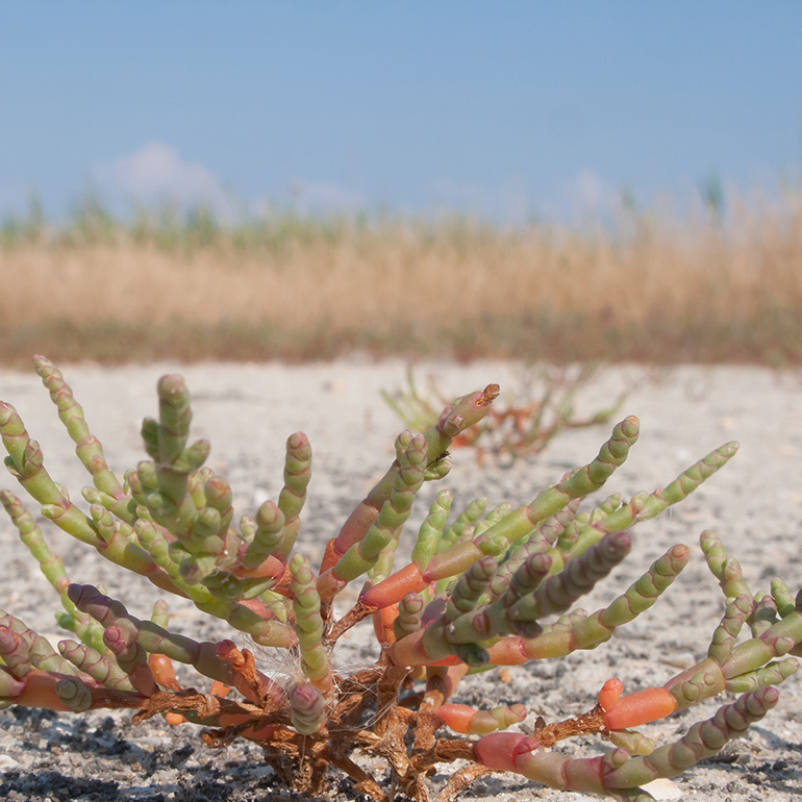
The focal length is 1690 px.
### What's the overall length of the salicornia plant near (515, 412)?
In real life, the salicornia plant near (515, 412) is about 0.17 metres long.

